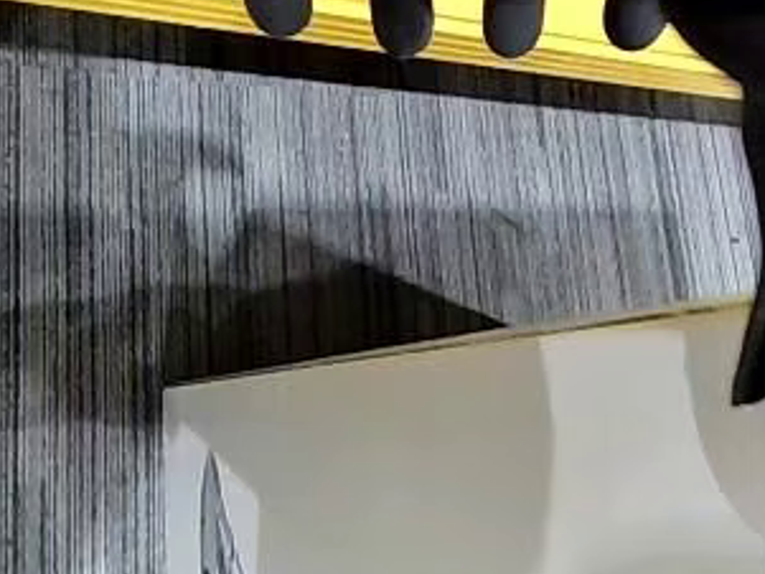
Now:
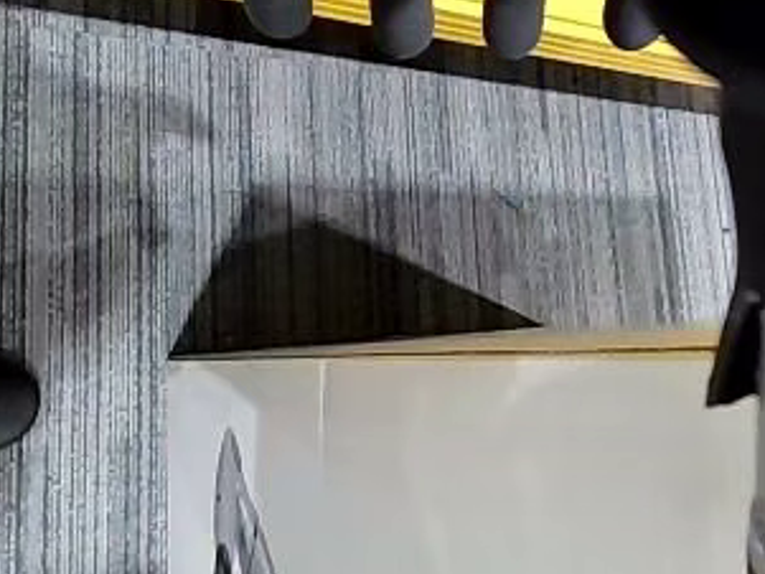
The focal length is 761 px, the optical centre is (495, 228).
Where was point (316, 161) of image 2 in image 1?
[309, 185]
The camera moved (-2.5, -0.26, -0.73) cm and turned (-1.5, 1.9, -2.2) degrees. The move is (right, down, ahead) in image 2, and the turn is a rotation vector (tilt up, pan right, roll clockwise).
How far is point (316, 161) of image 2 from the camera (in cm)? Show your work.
Match in image 1: (309, 185)
Lens distortion: small
With the camera's turn undone = (309, 185) rotated by (1.5, -1.9, 2.2) degrees = (284, 157)
Parallax in x = 284 - 316 = -32 px
Pixels from centre = 284 - 495 = -211 px
Depth = (focal length * move right - pixels from centre * move ahead) / parallax = (761 * (-2.5) - (-211) * (-0.73)) / (-32) = (-1902.5 - 154.03) / (-32) = -2056.53 / (-32) = 64.3 cm
